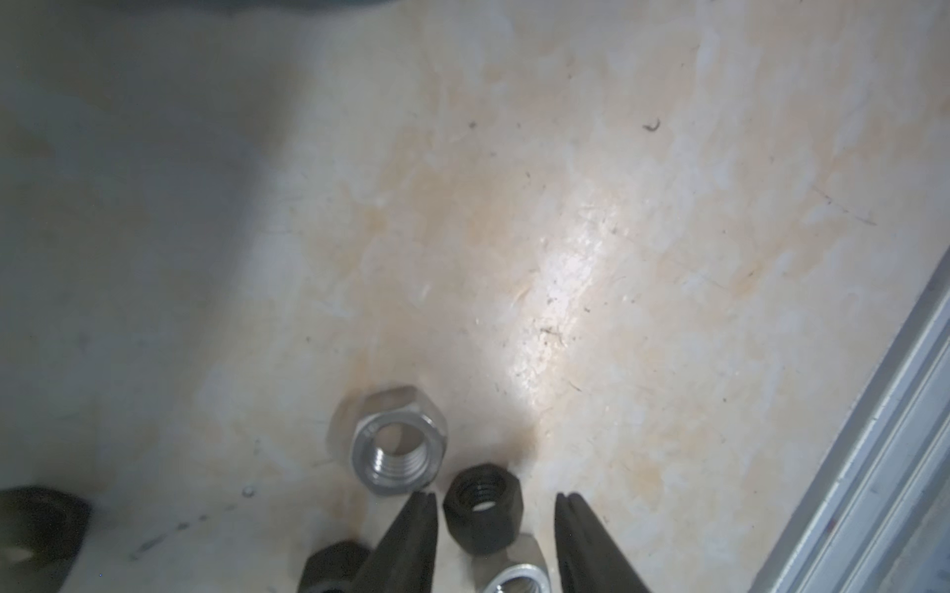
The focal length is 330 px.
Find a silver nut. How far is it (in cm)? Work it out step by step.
Location: (401, 435)
Endpoints: (354, 432), (444, 451)
Apparent size = sqrt((444 - 354)**2 + (451 - 432)**2) = 92 px
Actual size ~ 2.3 cm
Distance from the camera = focal length * actual size / apparent size = 330 * 2.3 / 92 = 8.2 cm
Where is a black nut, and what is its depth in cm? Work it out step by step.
Location: (483, 505)
Endpoints: (446, 517), (522, 501)
Apparent size = sqrt((522 - 446)**2 + (517 - 501)**2) = 78 px
Actual size ~ 2.1 cm
Distance from the camera = focal length * actual size / apparent size = 330 * 2.1 / 78 = 8.9 cm
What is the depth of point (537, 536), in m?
0.11
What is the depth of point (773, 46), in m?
0.10
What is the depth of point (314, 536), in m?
0.09
